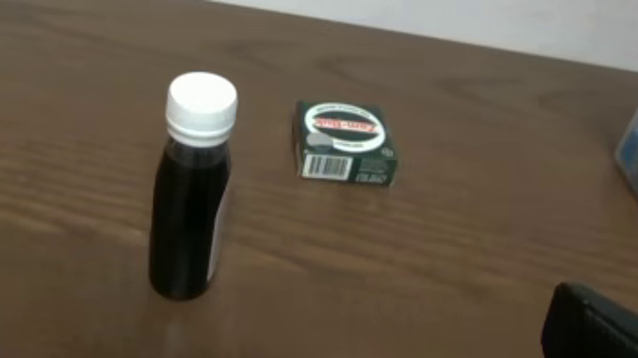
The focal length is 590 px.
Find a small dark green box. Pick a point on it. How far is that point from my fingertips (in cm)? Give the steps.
Where the fingertips would meet: pixel (248, 317), depth ≈ 9.5 cm
Small dark green box: pixel (345, 146), depth ≈ 38.1 cm
Ahead = object depth - fingertip depth = 38.1 - 9.5 = 28.6 cm
Right of the fingertips ≈ 6.0 cm
Down from the fingertips ≈ -1.1 cm
Total distance = √(ahead² + right² + down²) = √(28.6² + 6.0² + (-1.1)²) = 29.2 cm
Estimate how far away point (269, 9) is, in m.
0.611
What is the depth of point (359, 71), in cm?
52.9
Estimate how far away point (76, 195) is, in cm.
34.5
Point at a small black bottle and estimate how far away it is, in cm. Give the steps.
Location: (191, 180)
Edge pixels: (155, 181), (226, 190)
Span in pixels = √((226 - 155)² + (190 - 181)²) = 72 px
True span ≈ 3.2 cm
Distance = focal length · true span / span in pixels = 590 · 3.2 / 72 = 26.2 cm
